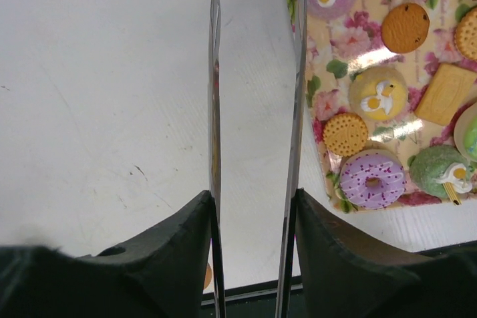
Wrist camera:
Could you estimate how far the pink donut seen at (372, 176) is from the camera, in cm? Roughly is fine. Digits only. 31
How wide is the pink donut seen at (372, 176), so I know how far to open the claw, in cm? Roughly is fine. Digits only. 7
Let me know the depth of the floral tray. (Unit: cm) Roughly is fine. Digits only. 29
